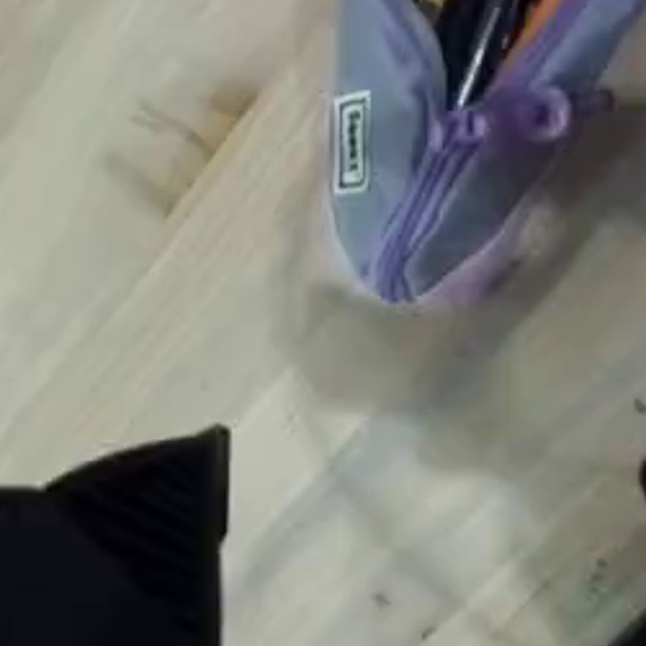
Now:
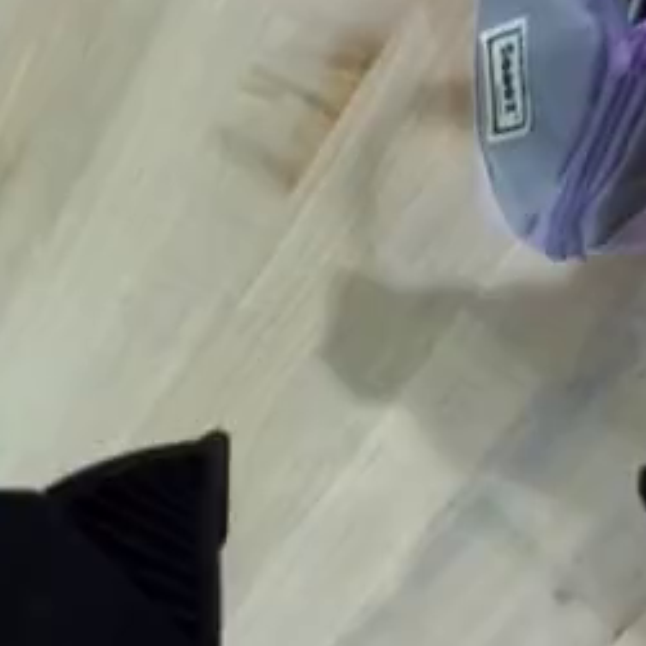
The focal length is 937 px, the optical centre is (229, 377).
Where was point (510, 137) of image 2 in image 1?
[352, 192]
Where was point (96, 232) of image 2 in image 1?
out of view
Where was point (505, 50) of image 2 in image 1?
[353, 116]
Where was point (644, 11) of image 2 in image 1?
[470, 97]
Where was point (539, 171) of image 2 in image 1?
[370, 225]
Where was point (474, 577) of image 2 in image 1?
[307, 577]
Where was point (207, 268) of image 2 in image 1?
[87, 279]
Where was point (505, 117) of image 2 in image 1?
[349, 174]
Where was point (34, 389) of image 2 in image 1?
out of view
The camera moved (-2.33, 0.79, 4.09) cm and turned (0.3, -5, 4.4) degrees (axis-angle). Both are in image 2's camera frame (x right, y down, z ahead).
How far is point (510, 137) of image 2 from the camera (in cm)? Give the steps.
Match in image 1: (352, 192)
Lens distortion: small
Without the rotation = (352, 192) rotated by (-0.3, 5, -4.4) degrees = (421, 182)
Parallax in x = 421 - 510 = -89 px
Pixels from centre = 421 - 229 = 192 px
Depth = (focal length * move right - pixels from centre * move ahead) / parallax = (937 * (-2.33) - 192 * 4.09) / (-89) = (-2183.21 - 785.28) / (-89) = -2968.49 / (-89) = 33.4 cm
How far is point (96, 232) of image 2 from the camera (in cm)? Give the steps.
Match in image 1: out of view, so can't triangulate
Estimated depth ≈ 45.3 cm
